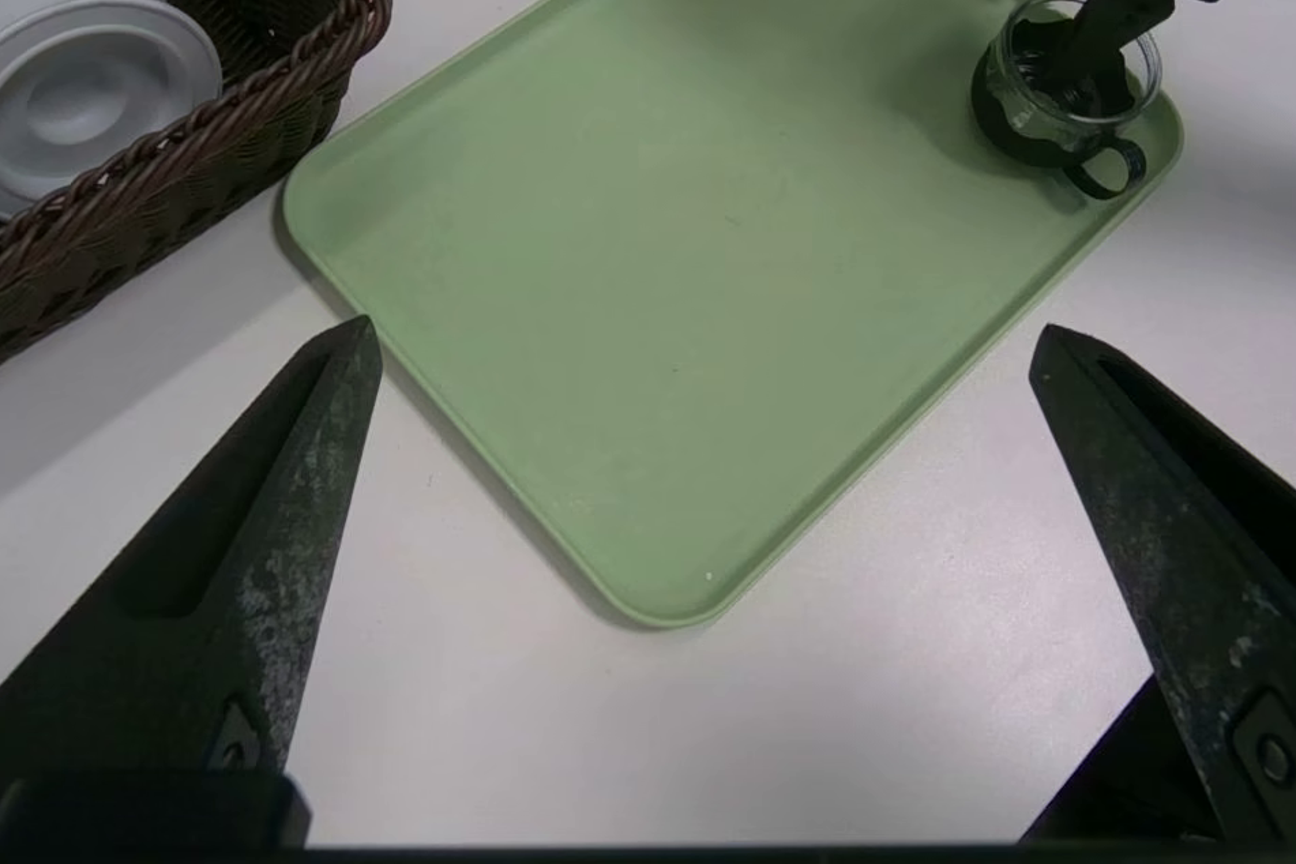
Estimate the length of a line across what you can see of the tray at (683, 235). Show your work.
Physical span ≈ 27.0 cm
Opposite edges: (544, 1), (935, 398)
Span in the image = √((935 − 544)² + (398 − 1)²) = 557 px
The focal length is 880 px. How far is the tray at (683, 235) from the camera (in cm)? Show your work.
Depth = focal length × physical span ÷ span in the image = 880 × 27.0 ÷ 557 = 42.7 cm
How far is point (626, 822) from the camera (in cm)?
32.7
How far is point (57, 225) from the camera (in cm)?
28.2
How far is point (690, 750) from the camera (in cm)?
33.7
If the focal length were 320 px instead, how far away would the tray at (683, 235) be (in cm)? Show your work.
Depth = focal length × physical span ÷ span in the image = 320 × 27.0 ÷ 557 = 15.5 cm
